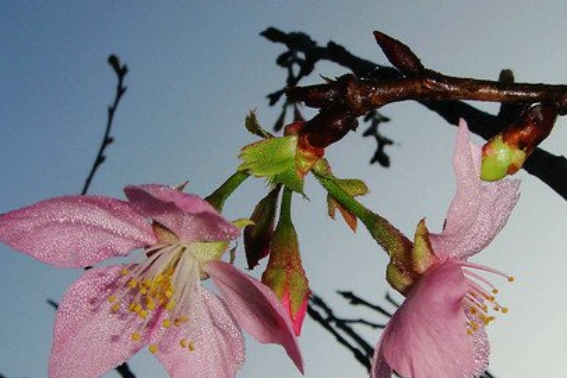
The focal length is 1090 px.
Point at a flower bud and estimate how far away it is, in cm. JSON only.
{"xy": [288, 268], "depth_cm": 11.6}
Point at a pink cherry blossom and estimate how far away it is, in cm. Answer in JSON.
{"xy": [447, 293], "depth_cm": 10.7}
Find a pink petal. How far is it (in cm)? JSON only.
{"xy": [74, 230], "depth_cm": 11.7}
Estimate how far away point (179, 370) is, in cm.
12.6
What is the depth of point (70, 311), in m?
0.125
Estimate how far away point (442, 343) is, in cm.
10.7
